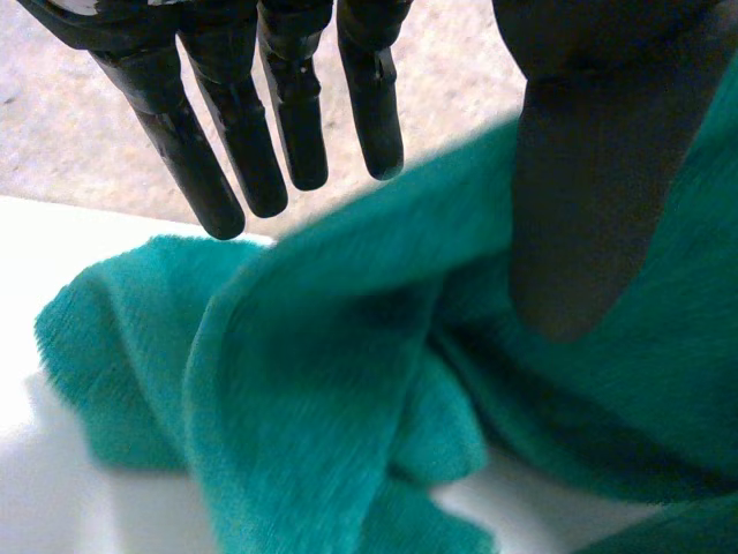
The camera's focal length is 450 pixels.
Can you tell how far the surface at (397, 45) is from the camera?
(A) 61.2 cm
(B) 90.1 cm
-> (A) 61.2 cm
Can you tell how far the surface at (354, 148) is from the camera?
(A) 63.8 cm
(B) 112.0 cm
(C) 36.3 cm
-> (A) 63.8 cm
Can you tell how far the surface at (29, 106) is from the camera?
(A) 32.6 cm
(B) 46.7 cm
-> (B) 46.7 cm
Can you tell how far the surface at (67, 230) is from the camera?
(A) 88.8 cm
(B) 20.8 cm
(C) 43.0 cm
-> (C) 43.0 cm
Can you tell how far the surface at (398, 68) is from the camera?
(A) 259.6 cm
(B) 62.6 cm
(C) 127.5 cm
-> (B) 62.6 cm
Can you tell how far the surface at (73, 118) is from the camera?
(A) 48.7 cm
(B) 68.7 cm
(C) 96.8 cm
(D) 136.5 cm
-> (A) 48.7 cm
